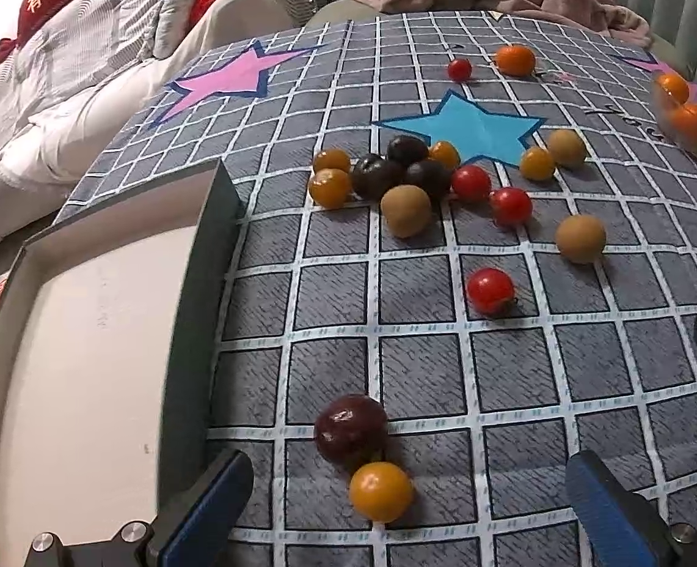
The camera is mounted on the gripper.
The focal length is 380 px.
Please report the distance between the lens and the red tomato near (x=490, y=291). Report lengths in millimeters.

149 millimetres.

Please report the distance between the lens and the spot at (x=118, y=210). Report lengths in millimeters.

229 millimetres.

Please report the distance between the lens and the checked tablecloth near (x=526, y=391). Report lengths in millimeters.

134 millimetres.

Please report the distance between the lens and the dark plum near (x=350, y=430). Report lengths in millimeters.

119 millimetres.

